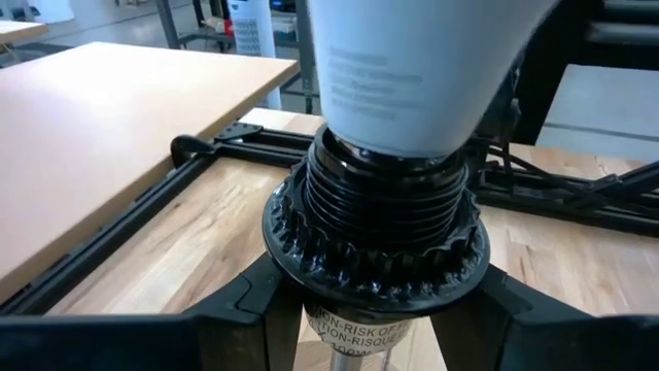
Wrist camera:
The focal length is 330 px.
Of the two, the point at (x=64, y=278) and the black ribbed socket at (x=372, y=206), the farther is the point at (x=64, y=278).
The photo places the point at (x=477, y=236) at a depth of 79 mm.
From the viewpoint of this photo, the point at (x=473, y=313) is 68 mm away.
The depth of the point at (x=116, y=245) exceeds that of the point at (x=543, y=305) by 324 mm.
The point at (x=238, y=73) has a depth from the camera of 828 mm.
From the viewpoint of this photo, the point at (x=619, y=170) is 488 mm away.
